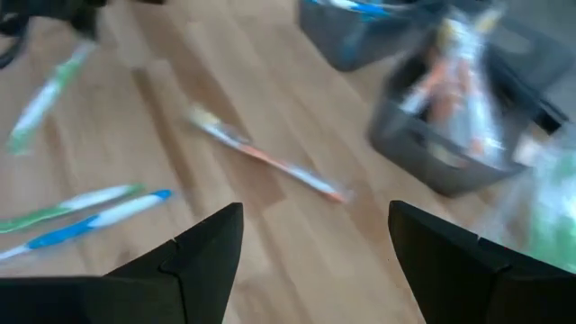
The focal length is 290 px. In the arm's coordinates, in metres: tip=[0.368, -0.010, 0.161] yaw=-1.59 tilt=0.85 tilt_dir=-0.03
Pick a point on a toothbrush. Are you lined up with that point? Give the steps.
Toothbrush: at (127, 210)
Where the gripper would land if lowered vertically: (304, 274)
Gap right in the picture: about -0.167 m
Gap up in the picture: about 0.055 m
Picture right, in the arm's axes = (cos(yaw), sin(yaw)) = (cos(-1.59), sin(-1.59)) = (-0.019, -1.000)
Picture up, in the arm's axes = (-sin(yaw), cos(yaw)) = (1.000, -0.019)
Move = gap right * picture right + gap up * picture up = -0.167 * (-0.019, -1.000) + 0.055 * (1.000, -0.019) = (0.058, 0.166) m
Goal = tip + move = (0.368, -0.010) + (0.058, 0.166) = (0.426, 0.156) m
Distance to move = sqrt(0.058^2 + 0.166^2) = 0.176 m
Lined up (within 0.02 m)? 0.176 >= 0.02, so no
